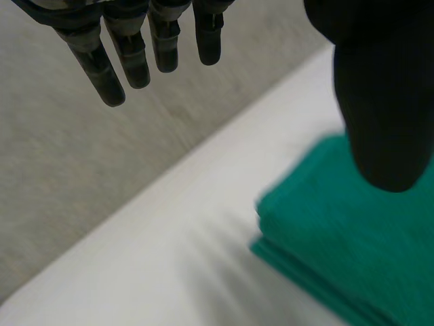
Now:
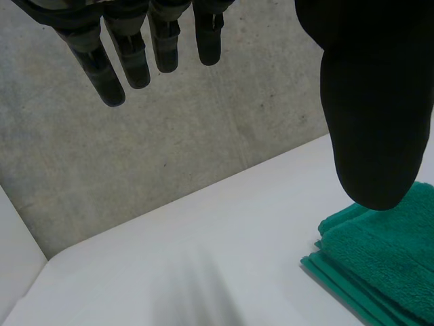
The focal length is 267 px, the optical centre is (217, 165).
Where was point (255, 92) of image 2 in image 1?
[179, 68]
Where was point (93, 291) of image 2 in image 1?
out of view
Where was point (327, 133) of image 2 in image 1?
[265, 94]
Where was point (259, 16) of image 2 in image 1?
out of view
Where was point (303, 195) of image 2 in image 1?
[248, 168]
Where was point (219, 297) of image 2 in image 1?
[171, 314]
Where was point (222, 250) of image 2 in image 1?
[172, 254]
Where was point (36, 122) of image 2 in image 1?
out of view
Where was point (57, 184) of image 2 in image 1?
out of view
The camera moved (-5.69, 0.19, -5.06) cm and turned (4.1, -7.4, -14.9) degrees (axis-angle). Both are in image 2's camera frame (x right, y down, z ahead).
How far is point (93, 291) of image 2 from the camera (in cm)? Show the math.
Match in image 1: out of view, so can't triangulate
Depth: about 43.7 cm
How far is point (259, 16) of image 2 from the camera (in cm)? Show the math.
Match in image 1: out of view, so can't triangulate
Depth: about 69.4 cm
